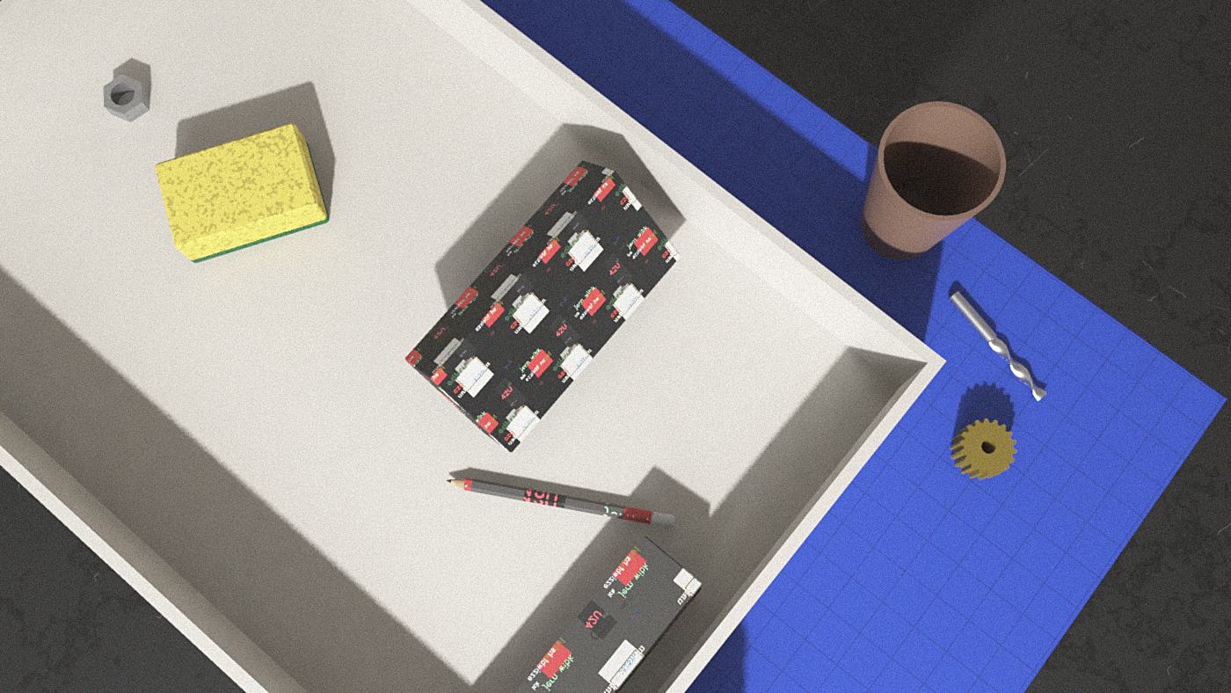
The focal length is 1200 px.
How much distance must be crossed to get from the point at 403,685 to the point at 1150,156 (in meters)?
1.453

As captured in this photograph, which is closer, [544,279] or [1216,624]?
[544,279]

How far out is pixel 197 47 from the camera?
83.3cm

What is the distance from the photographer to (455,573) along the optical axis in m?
0.749

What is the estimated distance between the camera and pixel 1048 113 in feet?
5.807

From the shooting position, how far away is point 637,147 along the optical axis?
0.753m

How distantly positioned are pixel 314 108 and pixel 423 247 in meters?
0.127

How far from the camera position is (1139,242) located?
1723 millimetres

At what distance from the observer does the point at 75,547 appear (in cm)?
162.9

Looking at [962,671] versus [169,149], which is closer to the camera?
[962,671]

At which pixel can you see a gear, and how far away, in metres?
(991,444), 0.752 metres

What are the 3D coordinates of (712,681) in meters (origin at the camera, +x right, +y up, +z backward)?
(0.060, -0.206, -0.736)

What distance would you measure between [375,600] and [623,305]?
0.788 feet

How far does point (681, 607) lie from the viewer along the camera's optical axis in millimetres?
701

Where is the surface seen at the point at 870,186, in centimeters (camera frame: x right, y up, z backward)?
(15.8, 9.9, -74.3)

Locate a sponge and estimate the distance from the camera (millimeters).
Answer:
[241,193], 772 millimeters

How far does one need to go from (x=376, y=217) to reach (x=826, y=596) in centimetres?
38.3

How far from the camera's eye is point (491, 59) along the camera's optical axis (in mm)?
814

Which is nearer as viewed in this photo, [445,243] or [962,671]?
[962,671]
